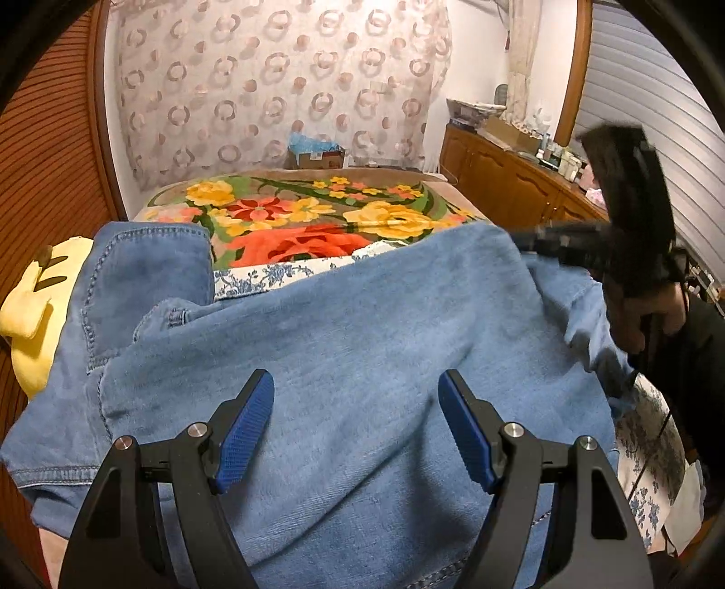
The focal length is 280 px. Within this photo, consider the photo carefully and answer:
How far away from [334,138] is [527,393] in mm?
1960

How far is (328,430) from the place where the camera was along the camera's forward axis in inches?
4.17

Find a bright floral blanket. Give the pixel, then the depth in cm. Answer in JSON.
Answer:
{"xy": [317, 213], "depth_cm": 92.6}

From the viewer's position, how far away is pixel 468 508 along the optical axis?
3.43 inches

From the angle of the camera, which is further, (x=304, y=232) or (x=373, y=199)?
(x=373, y=199)

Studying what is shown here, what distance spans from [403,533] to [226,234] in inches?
34.51

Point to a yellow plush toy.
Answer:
(32,308)

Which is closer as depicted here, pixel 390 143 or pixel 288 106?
pixel 288 106

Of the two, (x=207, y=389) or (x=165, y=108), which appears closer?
(x=207, y=389)

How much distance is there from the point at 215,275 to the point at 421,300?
0.698ft

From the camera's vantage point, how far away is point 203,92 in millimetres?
1149

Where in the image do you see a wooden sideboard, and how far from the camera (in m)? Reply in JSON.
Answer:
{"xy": [508, 186], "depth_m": 1.391}

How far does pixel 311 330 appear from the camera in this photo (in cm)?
13.1

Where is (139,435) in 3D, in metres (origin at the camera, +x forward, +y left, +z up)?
(0.083, 0.092, -0.055)

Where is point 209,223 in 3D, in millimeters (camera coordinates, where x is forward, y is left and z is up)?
(820, 490, 276)

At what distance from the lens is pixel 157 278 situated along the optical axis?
7.05 inches

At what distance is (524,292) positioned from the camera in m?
0.175

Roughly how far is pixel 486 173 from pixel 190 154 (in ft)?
6.404

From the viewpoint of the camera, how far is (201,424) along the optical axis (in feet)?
0.231

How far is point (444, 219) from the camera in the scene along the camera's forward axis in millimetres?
1000
